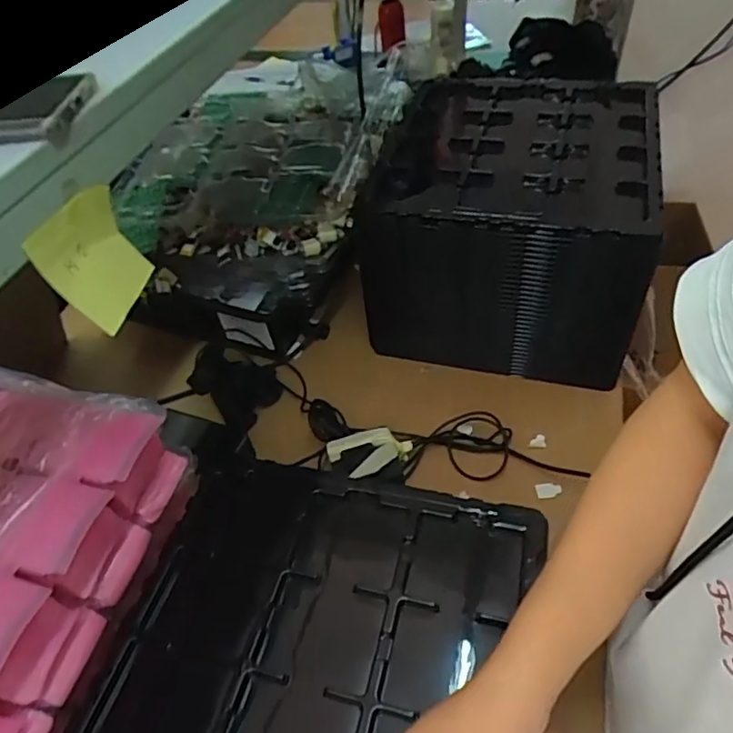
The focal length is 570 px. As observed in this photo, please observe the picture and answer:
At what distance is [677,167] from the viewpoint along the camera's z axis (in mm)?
1252

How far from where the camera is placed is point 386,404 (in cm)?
76.5

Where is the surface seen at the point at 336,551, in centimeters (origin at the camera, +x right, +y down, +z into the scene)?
(-2.7, 16.6, 50.7)

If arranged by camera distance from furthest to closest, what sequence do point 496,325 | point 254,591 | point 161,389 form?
point 161,389 → point 496,325 → point 254,591

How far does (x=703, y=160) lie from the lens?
4.115 feet

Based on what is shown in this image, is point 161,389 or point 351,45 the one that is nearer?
point 161,389

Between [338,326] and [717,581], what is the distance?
2.063ft

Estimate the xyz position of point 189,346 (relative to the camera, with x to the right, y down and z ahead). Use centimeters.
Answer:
(-27.2, -3.1, 87.0)

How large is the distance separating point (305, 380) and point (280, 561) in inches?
12.60

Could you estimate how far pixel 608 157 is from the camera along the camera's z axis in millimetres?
676

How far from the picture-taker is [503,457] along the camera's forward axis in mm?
679

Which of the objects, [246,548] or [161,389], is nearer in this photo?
[246,548]

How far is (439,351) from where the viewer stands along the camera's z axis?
31.60 inches

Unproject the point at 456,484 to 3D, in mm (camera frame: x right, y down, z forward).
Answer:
(106, 138, 664)

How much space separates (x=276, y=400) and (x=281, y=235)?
0.217 metres

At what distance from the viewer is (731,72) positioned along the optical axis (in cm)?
112.9

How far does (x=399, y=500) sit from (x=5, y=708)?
0.343 metres

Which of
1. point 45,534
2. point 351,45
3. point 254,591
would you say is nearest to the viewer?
point 45,534

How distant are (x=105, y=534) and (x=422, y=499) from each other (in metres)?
0.291

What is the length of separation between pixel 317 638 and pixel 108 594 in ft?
0.647

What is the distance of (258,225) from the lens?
72.7 centimetres

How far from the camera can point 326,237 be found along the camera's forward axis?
2.443 ft

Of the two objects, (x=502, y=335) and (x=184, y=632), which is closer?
(x=184, y=632)
